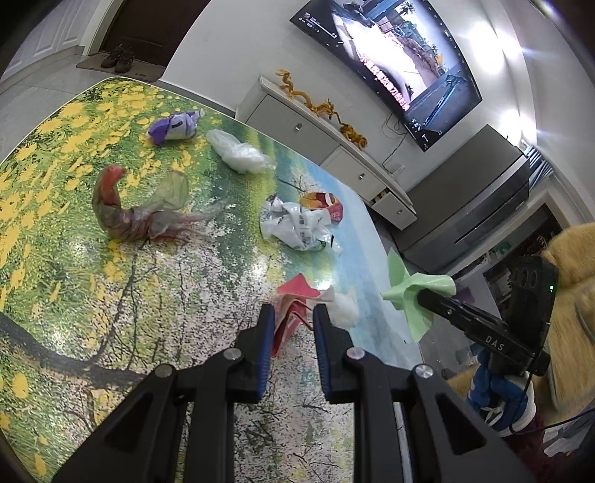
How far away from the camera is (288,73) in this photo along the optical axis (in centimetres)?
103.8

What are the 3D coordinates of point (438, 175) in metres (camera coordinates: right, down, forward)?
(1.491, -0.769, 1.918)

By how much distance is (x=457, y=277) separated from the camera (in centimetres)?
307.9

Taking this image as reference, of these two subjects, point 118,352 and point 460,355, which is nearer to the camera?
point 118,352

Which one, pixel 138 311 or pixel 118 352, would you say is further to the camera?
pixel 138 311

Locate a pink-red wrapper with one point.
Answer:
(288, 316)

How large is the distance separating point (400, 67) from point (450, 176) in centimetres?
123.7

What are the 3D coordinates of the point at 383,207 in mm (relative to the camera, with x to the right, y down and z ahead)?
(774, -365, 1843)

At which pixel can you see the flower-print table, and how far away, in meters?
(112, 297), 0.105 meters

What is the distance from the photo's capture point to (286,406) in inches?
5.45

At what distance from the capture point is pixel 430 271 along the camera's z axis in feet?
8.24

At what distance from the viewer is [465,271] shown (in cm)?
296.5

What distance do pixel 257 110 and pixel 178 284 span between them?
1.24m

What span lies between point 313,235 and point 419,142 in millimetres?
1965

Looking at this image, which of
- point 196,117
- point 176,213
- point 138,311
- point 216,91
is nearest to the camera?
point 138,311

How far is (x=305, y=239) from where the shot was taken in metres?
0.23

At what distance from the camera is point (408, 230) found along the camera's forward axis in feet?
6.87

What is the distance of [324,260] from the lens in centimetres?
27.5

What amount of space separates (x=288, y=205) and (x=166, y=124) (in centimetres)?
15.8
